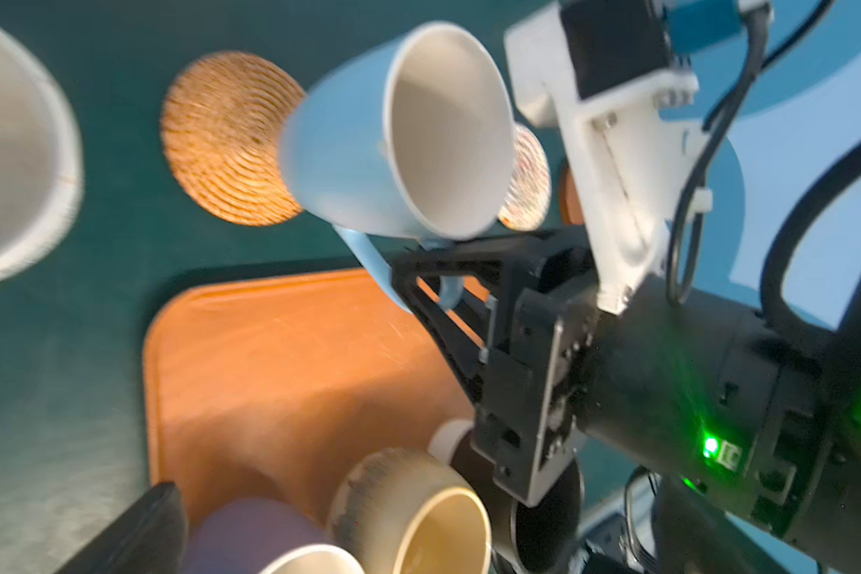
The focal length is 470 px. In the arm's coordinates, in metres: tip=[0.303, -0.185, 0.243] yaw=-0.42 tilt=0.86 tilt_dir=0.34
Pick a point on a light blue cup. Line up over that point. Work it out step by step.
Light blue cup: pixel (362, 178)
Going straight down, the gripper lands at: (153, 352)
Error right in the picture ≈ 0.037 m
Error up in the picture ≈ 0.074 m
Picture right, in the arm's axes = (cos(yaw), sin(yaw)) = (cos(-0.42), sin(-0.42)) = (0.913, -0.408)
Picture up, in the arm's axes = (-sin(yaw), cos(yaw)) = (0.408, 0.913)
Move = error right × picture right + error up × picture up = 0.037 × (0.913, -0.408) + 0.074 × (0.408, 0.913) = (0.064, 0.052) m
Goal = tip + move = (0.303, -0.185) + (0.064, 0.052) = (0.367, -0.133) m
Length of the move = √(0.064² + 0.052²) = 0.082 m
Lined up already (within 0.02 m)? 0.082 ≥ 0.02, so no
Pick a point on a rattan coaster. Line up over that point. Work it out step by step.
Rattan coaster: pixel (232, 100)
Going straight down, the gripper lands at: (153, 352)
Error right in the picture ≈ 0.038 m
Error up in the picture ≈ 0.144 m
Picture right, in the arm's axes = (cos(yaw), sin(yaw)) = (cos(-0.42), sin(-0.42)) = (0.913, -0.408)
Picture up, in the arm's axes = (-sin(yaw), cos(yaw)) = (0.408, 0.913)
Move = error right × picture right + error up × picture up = 0.038 × (0.913, -0.408) + 0.144 × (0.408, 0.913) = (0.093, 0.116) m
Goal = tip + move = (0.303, -0.185) + (0.093, 0.116) = (0.396, -0.069) m
Length of the move = √(0.093² + 0.116²) = 0.149 m
Lined up already (within 0.02 m)? 0.149 ≥ 0.02, so no
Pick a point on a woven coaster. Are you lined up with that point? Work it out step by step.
Woven coaster: pixel (525, 208)
Going straight down, the gripper lands at: (153, 352)
Error right in the picture ≈ 0.340 m
Error up in the picture ≈ 0.102 m
Picture right, in the arm's axes = (cos(yaw), sin(yaw)) = (cos(-0.42), sin(-0.42)) = (0.913, -0.408)
Picture up, in the arm's axes = (-sin(yaw), cos(yaw)) = (0.408, 0.913)
Move = error right × picture right + error up × picture up = 0.340 × (0.913, -0.408) + 0.102 × (0.408, 0.913) = (0.352, -0.046) m
Goal = tip + move = (0.303, -0.185) + (0.352, -0.046) = (0.655, -0.231) m
Length of the move = √(0.352² + (-0.046)²) = 0.355 m
Lined up (within 0.02 m)? 0.355 ≥ 0.02, so no
